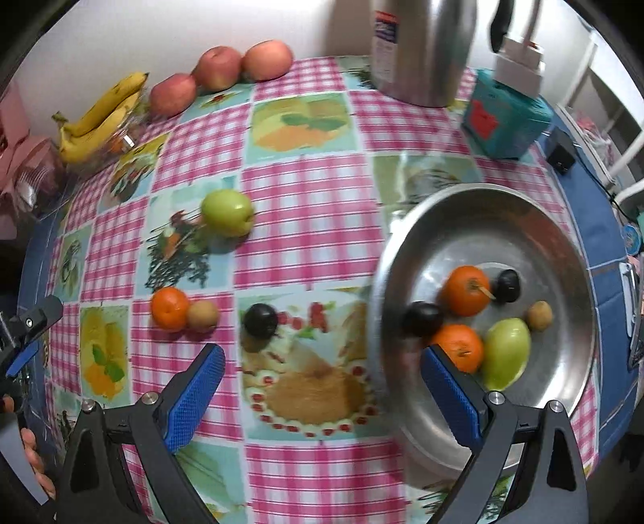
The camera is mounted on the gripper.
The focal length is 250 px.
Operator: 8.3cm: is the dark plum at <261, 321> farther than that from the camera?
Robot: Yes
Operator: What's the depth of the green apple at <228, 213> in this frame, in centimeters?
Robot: Approximately 17.0cm
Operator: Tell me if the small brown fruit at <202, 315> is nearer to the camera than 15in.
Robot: Yes
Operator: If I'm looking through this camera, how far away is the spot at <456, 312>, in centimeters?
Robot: Approximately 15.2cm
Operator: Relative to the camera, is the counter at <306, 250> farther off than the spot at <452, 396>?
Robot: Yes
